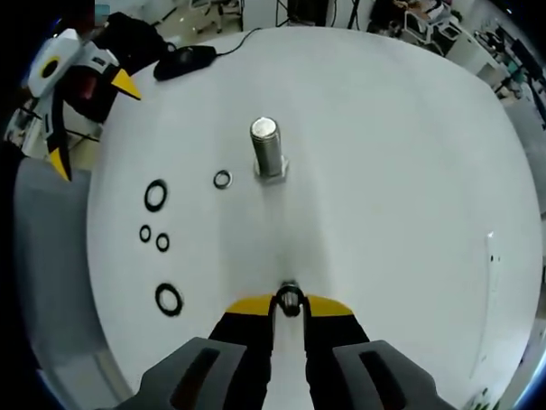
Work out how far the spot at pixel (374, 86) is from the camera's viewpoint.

20.0 cm

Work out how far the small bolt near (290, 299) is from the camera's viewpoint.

11.5 cm

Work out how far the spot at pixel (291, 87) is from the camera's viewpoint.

20.2 cm

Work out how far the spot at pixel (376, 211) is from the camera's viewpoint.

16.1 cm

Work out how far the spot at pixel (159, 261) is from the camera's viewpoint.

16.4 cm

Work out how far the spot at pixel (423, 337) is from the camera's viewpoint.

12.2 cm

